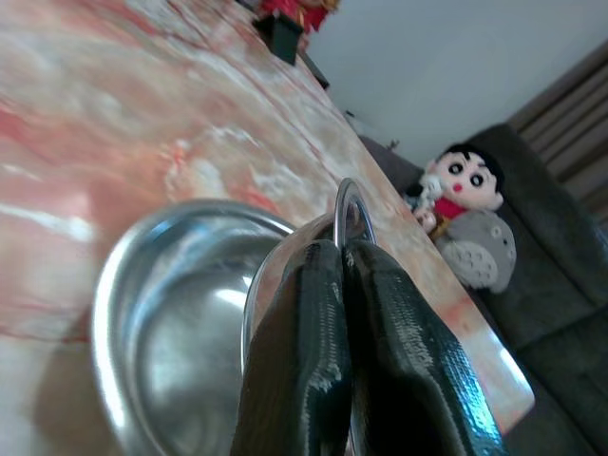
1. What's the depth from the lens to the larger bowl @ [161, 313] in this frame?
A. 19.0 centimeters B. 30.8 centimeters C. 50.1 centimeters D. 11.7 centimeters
A.
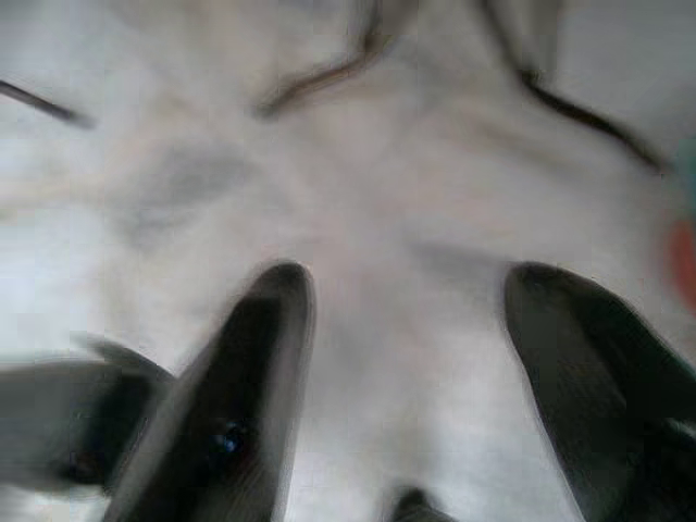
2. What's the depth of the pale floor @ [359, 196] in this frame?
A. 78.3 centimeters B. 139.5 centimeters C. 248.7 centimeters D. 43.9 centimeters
A.
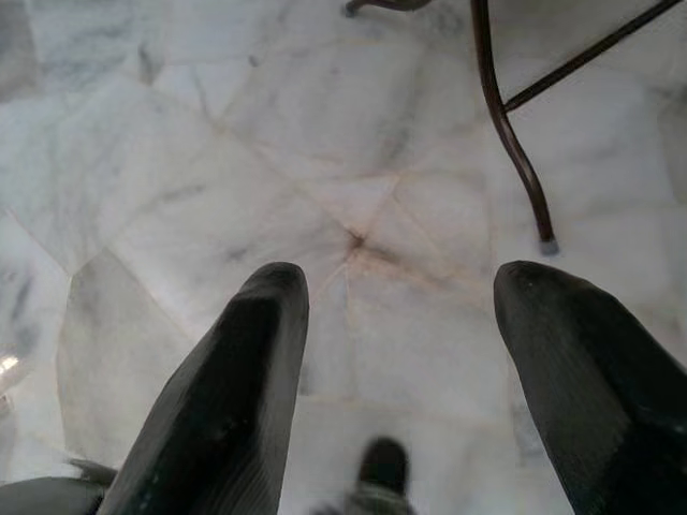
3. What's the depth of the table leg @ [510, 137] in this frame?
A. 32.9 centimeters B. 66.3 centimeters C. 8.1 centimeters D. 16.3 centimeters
B.
